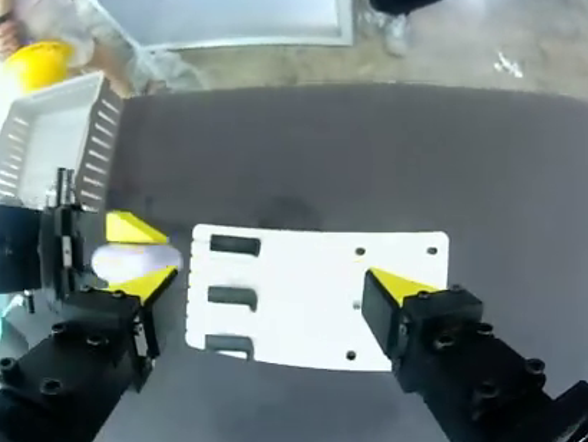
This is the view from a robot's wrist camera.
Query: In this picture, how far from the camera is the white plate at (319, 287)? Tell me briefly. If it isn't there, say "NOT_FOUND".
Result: Roughly 12.9 inches from the viewpoint.
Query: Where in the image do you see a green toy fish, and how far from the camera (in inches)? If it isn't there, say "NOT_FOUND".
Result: NOT_FOUND
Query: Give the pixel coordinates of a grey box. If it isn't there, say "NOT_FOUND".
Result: (48, 138)
